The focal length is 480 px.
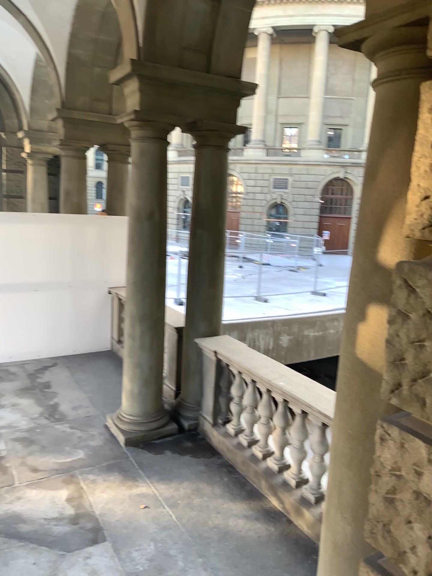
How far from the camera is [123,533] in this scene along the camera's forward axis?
3.44m

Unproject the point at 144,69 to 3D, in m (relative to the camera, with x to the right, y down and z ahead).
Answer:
(-0.62, -1.84, 4.17)

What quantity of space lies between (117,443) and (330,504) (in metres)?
2.83

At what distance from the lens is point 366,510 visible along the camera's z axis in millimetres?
1695

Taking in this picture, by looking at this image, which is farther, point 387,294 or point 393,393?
point 387,294

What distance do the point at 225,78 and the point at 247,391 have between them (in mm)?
2929

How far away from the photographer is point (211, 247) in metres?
4.88

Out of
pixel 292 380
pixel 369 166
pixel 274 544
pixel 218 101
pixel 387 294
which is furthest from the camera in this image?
pixel 218 101

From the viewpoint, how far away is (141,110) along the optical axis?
4.28 m

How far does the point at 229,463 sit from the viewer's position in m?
4.35

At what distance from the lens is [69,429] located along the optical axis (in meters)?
4.81

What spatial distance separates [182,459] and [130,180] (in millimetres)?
2630

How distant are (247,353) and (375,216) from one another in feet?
8.62

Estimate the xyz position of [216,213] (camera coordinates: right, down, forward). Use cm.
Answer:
(1, -68, 482)

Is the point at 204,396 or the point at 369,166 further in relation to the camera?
the point at 204,396

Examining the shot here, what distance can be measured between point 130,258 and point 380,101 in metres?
3.04

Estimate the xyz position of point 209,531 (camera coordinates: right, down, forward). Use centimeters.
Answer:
(-4, 182, 350)

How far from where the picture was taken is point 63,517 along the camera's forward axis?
355 centimetres

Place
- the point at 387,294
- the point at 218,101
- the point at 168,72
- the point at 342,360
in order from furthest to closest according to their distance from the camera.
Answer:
the point at 218,101
the point at 168,72
the point at 342,360
the point at 387,294

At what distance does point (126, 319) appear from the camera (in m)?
4.68

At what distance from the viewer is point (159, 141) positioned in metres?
4.42

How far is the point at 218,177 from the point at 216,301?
1.26m

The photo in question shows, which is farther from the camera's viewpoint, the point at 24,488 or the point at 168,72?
the point at 168,72
